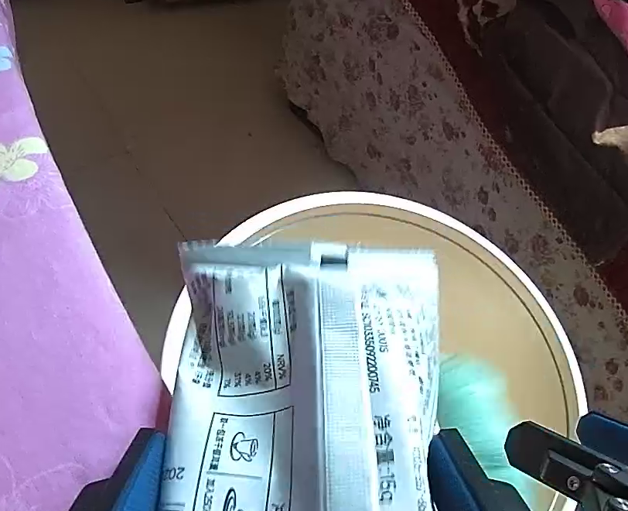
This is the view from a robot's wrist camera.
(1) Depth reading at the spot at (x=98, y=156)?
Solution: around 77.2 cm
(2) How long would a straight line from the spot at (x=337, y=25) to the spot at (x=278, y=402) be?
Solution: around 74.4 cm
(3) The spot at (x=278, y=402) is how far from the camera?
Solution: around 10.5 cm
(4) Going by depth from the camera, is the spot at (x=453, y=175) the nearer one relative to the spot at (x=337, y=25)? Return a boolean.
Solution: true
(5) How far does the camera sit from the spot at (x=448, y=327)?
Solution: around 36.5 cm
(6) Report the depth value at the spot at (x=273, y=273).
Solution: around 12.4 cm
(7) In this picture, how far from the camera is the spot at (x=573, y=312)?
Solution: around 50.8 cm
